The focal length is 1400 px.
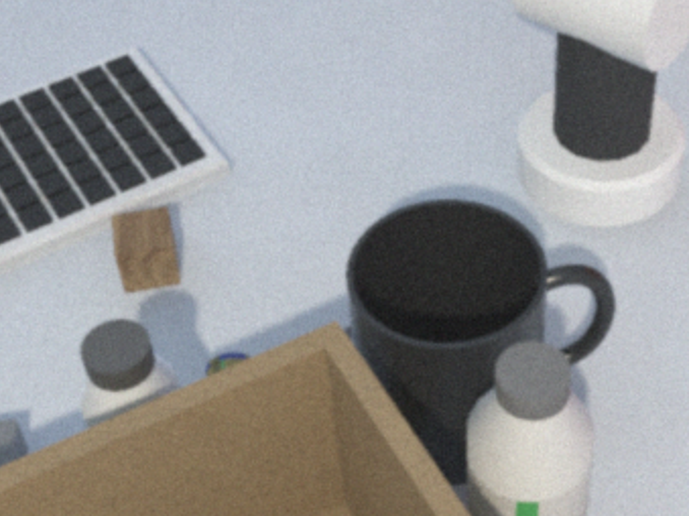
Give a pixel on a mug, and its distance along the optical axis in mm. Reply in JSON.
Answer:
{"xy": [454, 297], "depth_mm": 703}

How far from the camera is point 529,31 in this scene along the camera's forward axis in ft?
2.96

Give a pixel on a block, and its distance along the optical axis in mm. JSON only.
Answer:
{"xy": [145, 250], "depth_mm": 750}

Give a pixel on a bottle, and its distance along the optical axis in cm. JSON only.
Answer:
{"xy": [531, 468], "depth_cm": 55.8}

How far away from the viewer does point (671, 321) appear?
0.73m

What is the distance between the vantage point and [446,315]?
714 millimetres

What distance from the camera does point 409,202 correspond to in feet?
2.64

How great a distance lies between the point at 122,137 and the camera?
0.83 metres

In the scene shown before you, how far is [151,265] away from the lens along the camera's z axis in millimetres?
759

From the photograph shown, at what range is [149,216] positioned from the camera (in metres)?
0.77

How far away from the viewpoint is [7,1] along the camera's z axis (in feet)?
3.16
